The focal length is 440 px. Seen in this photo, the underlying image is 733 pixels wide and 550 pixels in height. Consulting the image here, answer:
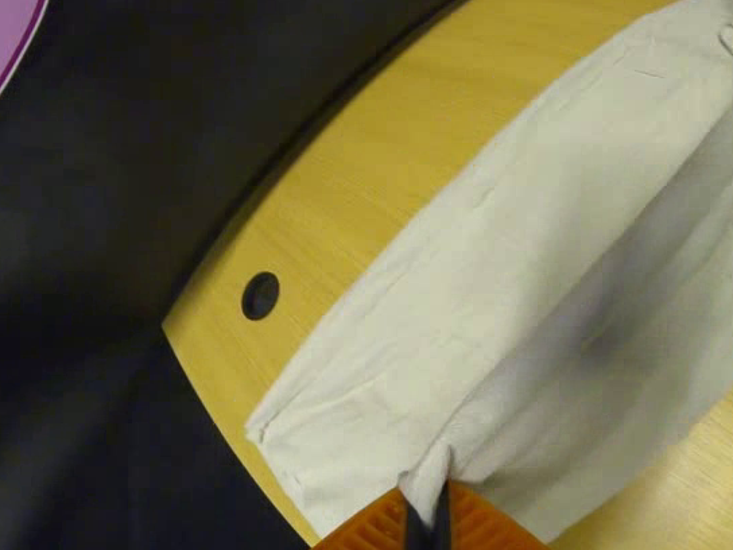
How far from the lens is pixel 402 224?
14.87 inches

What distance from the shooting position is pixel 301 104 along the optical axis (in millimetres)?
484

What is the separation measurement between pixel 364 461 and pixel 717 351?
26.0cm

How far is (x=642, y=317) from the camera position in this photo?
21.1 cm

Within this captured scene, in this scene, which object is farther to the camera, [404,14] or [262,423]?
[404,14]

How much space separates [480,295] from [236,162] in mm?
340

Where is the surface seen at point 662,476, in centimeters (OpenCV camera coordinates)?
(16.9, 13.2, 18.1)

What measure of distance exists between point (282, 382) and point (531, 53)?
1.530 feet

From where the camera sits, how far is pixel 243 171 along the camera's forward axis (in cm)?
49.3

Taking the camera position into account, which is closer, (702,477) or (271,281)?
(702,477)

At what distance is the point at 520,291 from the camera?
0.286 meters

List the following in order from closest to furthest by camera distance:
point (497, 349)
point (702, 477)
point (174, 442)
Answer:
point (702, 477) < point (497, 349) < point (174, 442)

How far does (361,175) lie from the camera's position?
0.434m

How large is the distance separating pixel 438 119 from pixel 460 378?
0.296 m

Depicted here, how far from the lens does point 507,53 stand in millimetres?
414

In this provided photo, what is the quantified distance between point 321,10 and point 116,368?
53.4 centimetres

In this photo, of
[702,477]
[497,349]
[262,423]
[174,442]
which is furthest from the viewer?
[174,442]

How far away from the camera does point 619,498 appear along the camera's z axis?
190mm

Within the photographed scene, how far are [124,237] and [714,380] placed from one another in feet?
1.776

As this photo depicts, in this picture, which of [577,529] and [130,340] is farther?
[130,340]

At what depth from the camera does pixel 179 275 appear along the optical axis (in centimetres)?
51.7

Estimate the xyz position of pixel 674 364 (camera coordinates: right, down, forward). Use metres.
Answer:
(0.176, 0.056, 0.197)

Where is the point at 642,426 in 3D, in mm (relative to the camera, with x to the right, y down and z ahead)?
(156, 97, 195)
